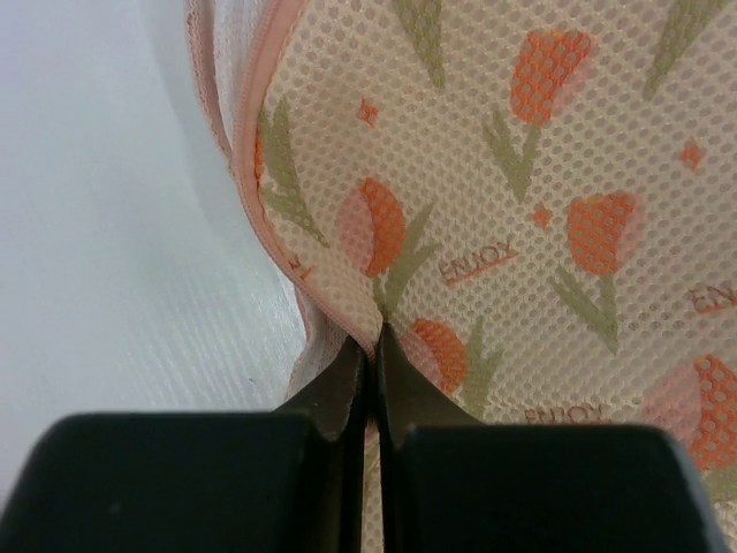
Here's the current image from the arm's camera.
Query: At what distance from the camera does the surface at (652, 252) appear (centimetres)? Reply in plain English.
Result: The surface at (652, 252) sits 12.1 cm from the camera.
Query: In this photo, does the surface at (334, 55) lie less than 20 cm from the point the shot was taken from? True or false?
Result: True
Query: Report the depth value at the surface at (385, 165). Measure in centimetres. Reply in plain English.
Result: The surface at (385, 165) appears at a camera distance of 12.5 cm.
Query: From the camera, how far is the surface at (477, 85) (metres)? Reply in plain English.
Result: The distance from the camera to the surface at (477, 85) is 0.116 m.
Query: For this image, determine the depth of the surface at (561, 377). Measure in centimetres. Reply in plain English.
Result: From where the picture was taken, the surface at (561, 377) is about 13.2 cm away.
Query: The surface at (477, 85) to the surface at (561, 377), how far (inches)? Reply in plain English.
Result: Between the surface at (477, 85) and the surface at (561, 377), the distance is 3.4 in.
